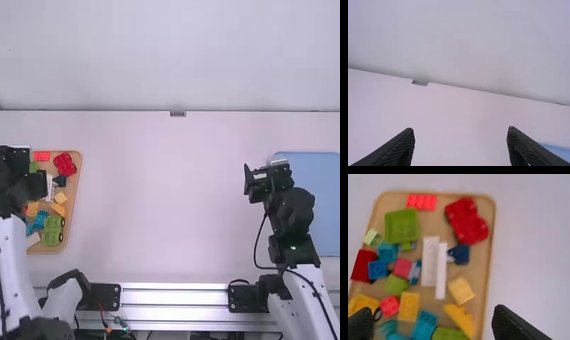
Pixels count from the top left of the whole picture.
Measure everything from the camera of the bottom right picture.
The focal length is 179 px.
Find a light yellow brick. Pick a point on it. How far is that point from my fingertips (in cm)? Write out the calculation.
Where the fingertips would meet: at (433, 315), depth ≈ 9.5 cm
Light yellow brick: at (460, 291), depth ≈ 31.1 cm
Forward = object depth - fingertip depth = 31.1 - 9.5 = 21.6 cm
Right of the fingertips ≈ 4.9 cm
Down from the fingertips ≈ 3.5 cm
Straight-line distance = sqrt(forward^2 + right^2 + down^2) = sqrt(21.6^2 + 4.9^2 + 3.5^2) = 22.4 cm
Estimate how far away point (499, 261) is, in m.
0.333
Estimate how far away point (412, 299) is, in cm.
32.4
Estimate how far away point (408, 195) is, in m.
0.417
